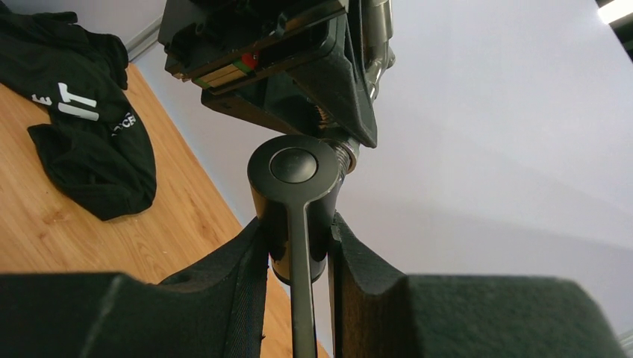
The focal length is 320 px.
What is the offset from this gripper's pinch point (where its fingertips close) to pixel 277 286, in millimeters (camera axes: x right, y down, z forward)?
(-81, 243, 623)

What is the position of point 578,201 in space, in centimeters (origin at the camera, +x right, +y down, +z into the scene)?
(60.1, 5.6, 71.9)

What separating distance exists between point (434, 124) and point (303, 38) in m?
0.692

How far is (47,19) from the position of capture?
0.480 metres

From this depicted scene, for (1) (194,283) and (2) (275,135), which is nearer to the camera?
(1) (194,283)

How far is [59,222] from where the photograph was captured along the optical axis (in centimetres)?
36.6

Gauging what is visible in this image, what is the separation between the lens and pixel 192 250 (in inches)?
21.95

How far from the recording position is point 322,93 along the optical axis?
0.125 meters

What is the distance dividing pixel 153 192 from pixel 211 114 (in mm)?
323

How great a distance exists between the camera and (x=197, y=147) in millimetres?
789

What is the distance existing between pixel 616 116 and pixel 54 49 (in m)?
1.072

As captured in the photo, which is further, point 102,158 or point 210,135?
point 210,135

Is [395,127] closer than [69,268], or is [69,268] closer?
[69,268]

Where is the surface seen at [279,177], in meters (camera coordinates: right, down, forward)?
(-0.011, 0.000, 0.100)

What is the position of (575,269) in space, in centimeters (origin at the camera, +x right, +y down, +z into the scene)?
(60.9, 21.5, 73.7)

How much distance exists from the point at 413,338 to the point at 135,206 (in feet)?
1.688

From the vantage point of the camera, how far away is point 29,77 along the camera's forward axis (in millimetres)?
428

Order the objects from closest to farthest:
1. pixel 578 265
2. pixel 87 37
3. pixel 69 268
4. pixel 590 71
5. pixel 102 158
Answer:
pixel 69 268 → pixel 102 158 → pixel 87 37 → pixel 590 71 → pixel 578 265

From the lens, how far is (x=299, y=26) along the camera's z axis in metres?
0.100

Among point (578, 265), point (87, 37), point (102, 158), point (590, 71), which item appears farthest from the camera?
point (578, 265)

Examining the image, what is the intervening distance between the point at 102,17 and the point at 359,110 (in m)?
0.723

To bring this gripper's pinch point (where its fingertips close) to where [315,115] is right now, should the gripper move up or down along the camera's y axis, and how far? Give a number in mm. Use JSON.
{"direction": "up", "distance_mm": 52}

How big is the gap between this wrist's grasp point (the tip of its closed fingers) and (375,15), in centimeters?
12.9

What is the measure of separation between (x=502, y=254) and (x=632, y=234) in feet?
0.915

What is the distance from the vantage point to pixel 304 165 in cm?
10.3

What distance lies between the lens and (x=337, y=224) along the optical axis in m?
0.124

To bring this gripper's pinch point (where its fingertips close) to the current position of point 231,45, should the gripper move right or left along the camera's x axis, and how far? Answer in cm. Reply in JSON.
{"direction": "left", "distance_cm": 2.2}
